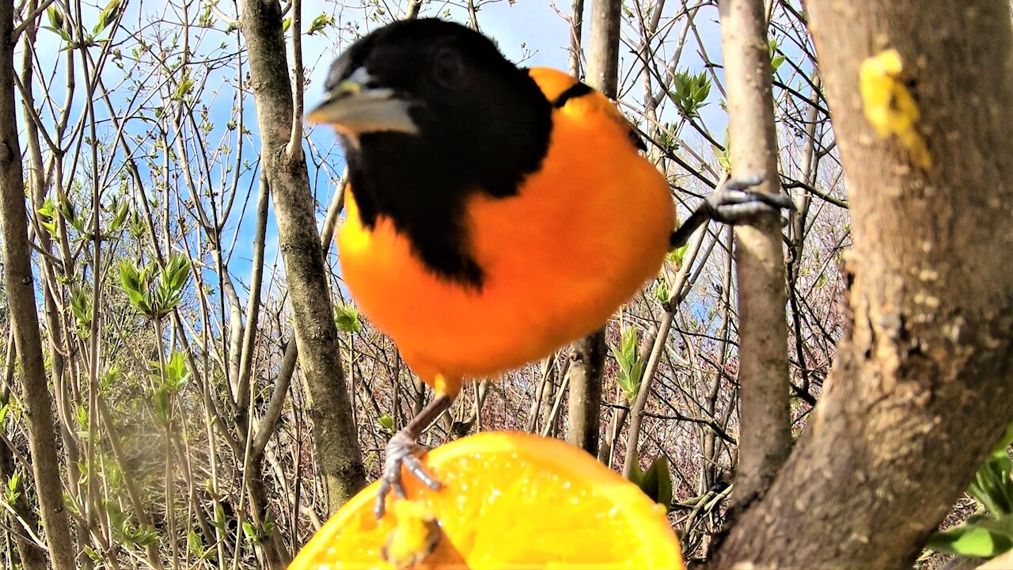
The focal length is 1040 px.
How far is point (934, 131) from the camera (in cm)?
13.1
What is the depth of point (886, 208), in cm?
13.7
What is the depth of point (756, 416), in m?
0.172
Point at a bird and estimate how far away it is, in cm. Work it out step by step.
Location: (494, 209)
Edges: (368, 35), (582, 335)
Apparent size = sqrt((582 - 368)^2 + (335 - 35)^2) = 369 px
Real size ≈ 7.2 cm
Distance = focal length * real size / apparent size = 1040 * 7.2 / 369 = 20.3 cm
